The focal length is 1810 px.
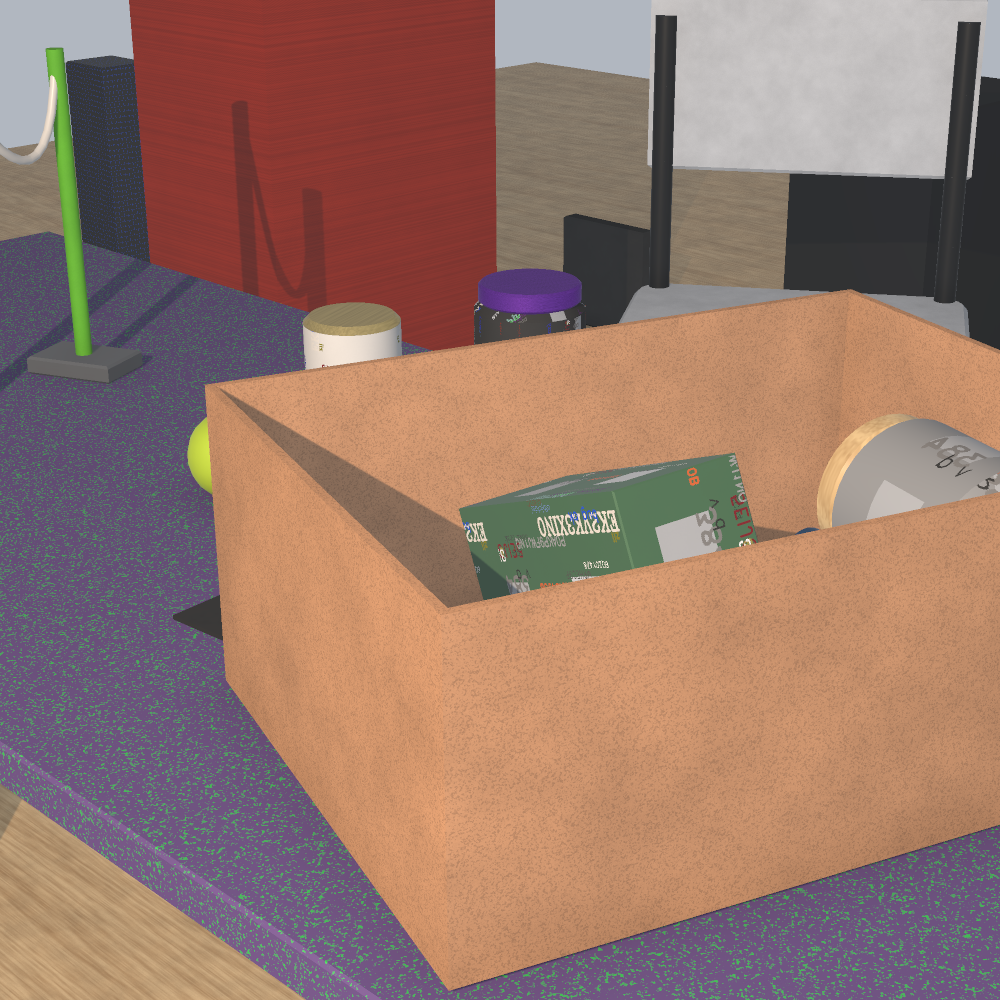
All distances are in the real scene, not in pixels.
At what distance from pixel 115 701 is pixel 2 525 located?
0.27 m

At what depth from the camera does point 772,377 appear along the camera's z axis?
1074mm

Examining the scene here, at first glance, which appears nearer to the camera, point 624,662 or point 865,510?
point 624,662

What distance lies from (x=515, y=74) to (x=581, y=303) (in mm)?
5810

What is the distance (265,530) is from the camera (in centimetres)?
86.8

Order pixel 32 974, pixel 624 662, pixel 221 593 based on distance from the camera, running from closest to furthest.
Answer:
1. pixel 624 662
2. pixel 221 593
3. pixel 32 974

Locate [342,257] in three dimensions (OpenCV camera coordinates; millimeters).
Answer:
(-198, -304, 2270)

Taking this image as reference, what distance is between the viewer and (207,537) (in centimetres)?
117.7

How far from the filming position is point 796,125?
2.35 metres

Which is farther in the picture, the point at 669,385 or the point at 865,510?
the point at 669,385

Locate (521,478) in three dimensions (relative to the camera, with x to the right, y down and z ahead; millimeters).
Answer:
(12, -12, 1021)

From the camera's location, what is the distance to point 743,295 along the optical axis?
242.3 centimetres

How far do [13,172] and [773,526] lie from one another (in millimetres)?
4658

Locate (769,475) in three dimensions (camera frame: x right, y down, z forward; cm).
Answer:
(16.4, -1.5, 109.8)

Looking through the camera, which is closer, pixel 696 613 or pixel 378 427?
pixel 696 613

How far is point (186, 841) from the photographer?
2.776 feet

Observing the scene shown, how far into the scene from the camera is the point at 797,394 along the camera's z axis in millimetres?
1086

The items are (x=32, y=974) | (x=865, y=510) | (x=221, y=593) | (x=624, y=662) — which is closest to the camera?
(x=624, y=662)

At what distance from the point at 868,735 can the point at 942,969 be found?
0.10 meters

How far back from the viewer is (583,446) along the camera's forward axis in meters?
1.03

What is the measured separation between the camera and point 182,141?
226.7 centimetres

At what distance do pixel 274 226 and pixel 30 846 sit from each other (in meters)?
0.78

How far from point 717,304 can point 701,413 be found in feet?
4.43
